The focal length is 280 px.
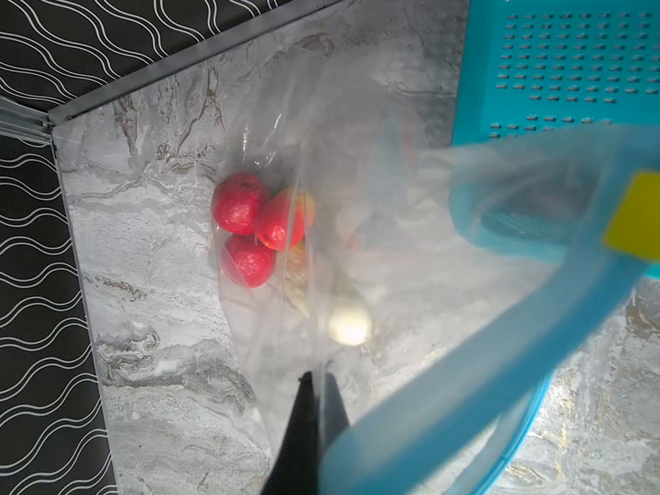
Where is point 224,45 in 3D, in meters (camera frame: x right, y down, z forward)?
(-0.135, -0.240, 0.336)

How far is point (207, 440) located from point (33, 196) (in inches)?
16.54

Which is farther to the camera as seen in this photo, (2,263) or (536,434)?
(2,263)

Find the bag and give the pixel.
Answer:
(360, 107)

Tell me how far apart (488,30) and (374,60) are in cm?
11.1

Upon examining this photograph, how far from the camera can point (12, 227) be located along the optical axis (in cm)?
37.0

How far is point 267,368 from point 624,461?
1.178 feet

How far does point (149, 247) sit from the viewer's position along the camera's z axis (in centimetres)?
35.9

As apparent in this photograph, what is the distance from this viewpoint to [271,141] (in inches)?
12.58

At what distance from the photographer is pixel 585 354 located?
0.910 feet

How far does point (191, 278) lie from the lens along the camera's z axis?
0.350 metres

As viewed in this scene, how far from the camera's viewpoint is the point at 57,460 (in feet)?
1.243

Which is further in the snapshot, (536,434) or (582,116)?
(536,434)

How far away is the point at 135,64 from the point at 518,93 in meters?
0.472

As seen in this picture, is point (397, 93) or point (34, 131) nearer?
point (397, 93)

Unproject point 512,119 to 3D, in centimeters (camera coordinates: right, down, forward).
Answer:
(17.8, -11.9, 27.1)

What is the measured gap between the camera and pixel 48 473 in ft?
1.207

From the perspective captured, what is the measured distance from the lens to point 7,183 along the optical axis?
373 millimetres
